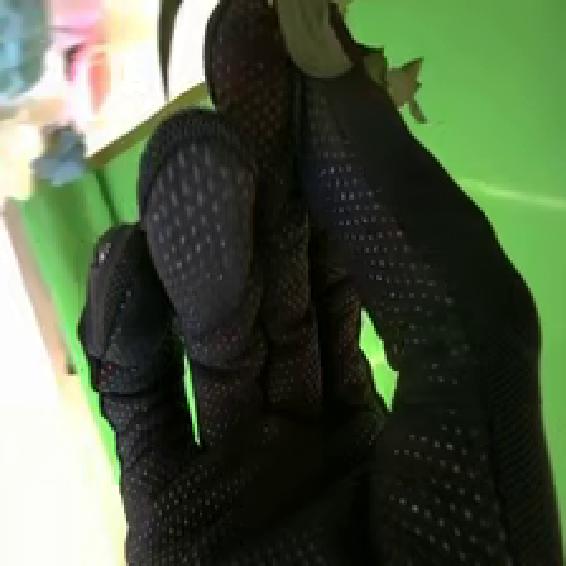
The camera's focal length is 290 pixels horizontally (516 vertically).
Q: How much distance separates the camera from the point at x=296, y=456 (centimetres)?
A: 8.4 cm
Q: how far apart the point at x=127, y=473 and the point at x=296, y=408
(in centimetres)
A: 5.7 cm
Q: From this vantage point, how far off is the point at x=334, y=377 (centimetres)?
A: 10.5 cm
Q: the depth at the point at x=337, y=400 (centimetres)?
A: 10.5 cm
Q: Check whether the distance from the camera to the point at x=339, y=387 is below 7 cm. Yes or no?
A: No
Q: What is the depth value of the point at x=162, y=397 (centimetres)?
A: 9.6 cm
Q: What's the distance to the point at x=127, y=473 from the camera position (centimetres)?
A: 9.3 cm
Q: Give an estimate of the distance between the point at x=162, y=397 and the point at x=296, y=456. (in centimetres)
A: 4.7 cm
